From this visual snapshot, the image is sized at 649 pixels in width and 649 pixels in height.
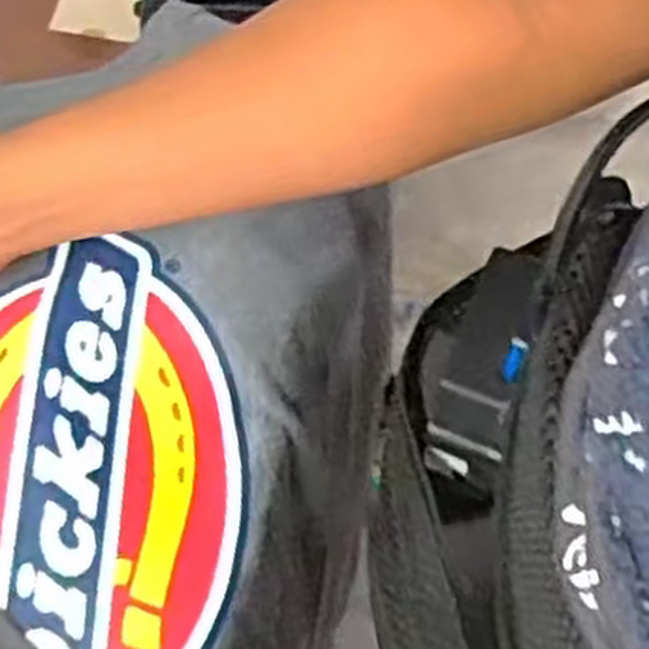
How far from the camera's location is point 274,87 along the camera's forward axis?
1.271 feet

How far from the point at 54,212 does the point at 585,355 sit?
199 millimetres

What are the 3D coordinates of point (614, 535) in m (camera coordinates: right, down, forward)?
(0.070, 0.051, 0.286)

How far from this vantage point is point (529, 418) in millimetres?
360

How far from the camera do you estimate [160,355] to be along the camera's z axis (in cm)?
44.9

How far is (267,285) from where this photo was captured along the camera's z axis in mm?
467

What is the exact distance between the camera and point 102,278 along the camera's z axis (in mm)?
451

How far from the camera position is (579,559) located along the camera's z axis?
290 millimetres

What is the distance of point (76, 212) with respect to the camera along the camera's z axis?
0.40 meters

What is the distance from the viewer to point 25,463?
16.67 inches

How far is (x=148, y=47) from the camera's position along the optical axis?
19.68 inches

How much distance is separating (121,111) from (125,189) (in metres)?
0.03

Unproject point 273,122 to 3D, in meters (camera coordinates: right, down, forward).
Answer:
(-0.019, -0.074, 0.391)

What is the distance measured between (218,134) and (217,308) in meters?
0.09

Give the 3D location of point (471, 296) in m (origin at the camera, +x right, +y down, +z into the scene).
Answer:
(0.051, -0.011, 0.394)
